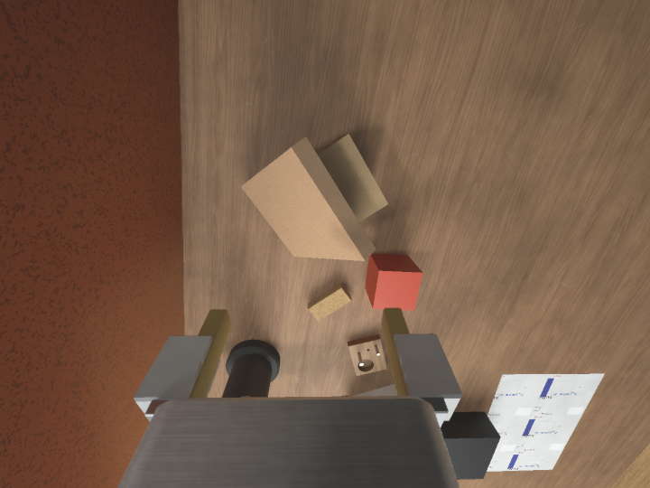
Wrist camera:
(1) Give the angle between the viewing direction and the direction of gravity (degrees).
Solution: 21°
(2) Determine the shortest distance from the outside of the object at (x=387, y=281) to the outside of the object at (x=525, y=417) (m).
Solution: 0.291 meters
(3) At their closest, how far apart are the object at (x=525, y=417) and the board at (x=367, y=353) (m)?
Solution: 0.233 meters
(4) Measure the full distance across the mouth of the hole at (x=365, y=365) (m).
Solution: 0.029 meters
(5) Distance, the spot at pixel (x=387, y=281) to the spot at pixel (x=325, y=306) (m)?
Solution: 0.113 meters
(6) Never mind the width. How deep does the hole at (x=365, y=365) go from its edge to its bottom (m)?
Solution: 0.010 meters
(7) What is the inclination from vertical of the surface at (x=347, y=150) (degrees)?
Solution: 90°
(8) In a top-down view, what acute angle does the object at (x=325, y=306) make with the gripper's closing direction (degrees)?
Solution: 35°
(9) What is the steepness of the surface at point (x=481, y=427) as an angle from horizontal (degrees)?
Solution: 90°
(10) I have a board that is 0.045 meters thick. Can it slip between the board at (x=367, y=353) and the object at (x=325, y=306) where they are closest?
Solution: yes
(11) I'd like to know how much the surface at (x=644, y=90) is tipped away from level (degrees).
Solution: 0°
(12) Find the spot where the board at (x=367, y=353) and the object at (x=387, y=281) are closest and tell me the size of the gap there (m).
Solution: 0.091 meters
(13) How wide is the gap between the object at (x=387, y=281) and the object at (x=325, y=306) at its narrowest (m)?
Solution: 0.026 meters
